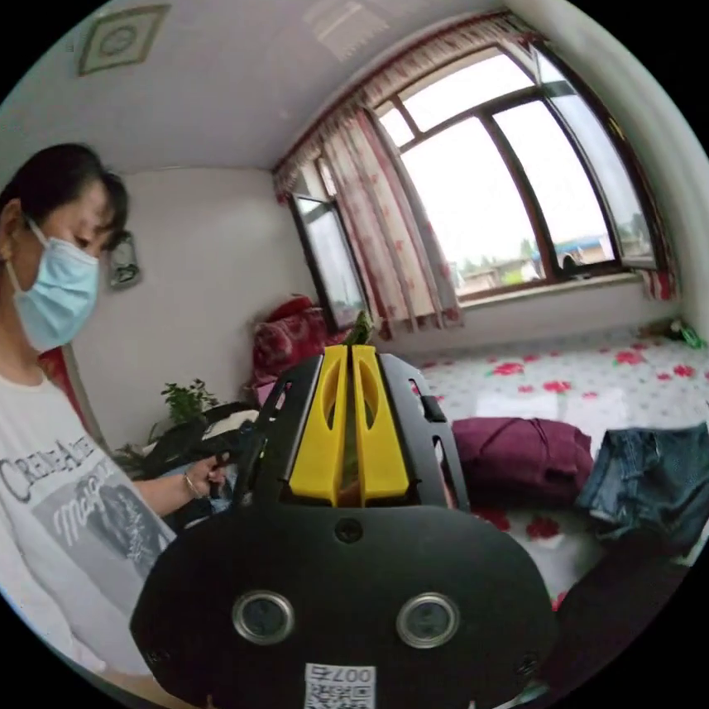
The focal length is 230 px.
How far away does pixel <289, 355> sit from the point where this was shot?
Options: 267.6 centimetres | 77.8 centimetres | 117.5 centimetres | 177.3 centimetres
177.3 centimetres
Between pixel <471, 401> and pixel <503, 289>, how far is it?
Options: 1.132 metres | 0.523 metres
1.132 metres
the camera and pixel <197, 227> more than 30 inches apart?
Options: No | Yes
Yes
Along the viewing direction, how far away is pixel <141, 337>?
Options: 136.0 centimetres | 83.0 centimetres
136.0 centimetres
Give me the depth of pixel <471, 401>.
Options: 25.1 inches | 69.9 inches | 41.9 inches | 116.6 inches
41.9 inches
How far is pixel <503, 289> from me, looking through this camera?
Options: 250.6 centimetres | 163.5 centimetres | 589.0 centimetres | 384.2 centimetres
163.5 centimetres
